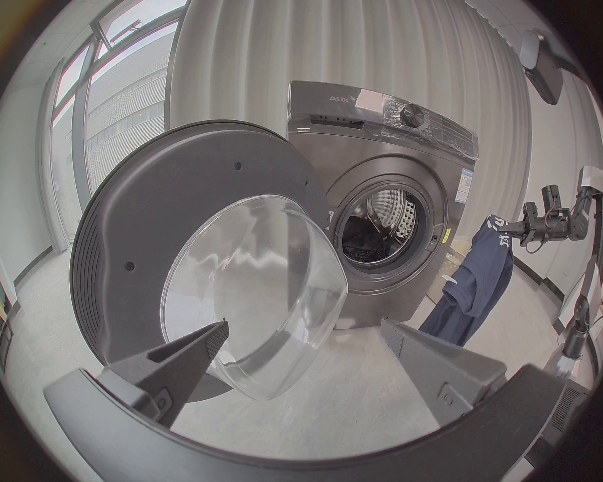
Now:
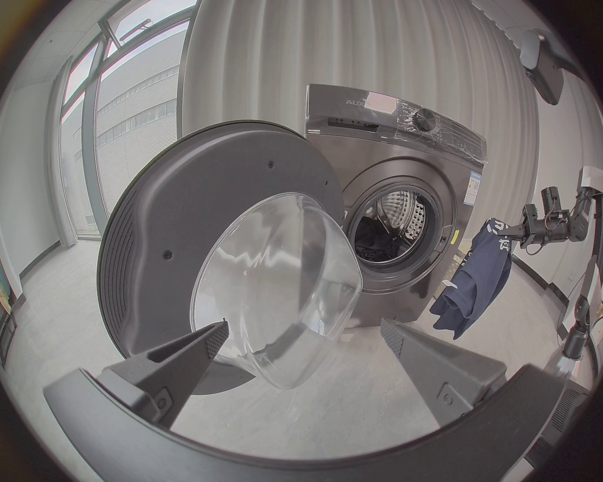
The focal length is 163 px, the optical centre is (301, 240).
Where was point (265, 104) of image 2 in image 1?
[252, 104]
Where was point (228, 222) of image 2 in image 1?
[193, 228]
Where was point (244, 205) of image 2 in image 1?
[210, 210]
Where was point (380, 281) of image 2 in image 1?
[371, 282]
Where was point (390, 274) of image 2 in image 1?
[380, 275]
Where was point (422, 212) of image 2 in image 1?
[413, 210]
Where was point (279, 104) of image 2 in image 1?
[267, 104]
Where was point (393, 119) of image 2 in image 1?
[379, 115]
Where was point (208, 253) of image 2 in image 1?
[174, 260]
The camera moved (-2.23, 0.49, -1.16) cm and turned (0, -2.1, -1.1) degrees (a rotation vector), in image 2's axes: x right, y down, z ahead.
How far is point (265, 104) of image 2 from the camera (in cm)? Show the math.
Same point in image 1: (252, 104)
Lens distortion: too large to triangulate
Depth by eye ≈ 68.1 cm
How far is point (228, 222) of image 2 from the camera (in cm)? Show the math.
Same point in image 1: (193, 228)
Lens distortion: too large to triangulate
Depth by eye ≈ 14.2 cm
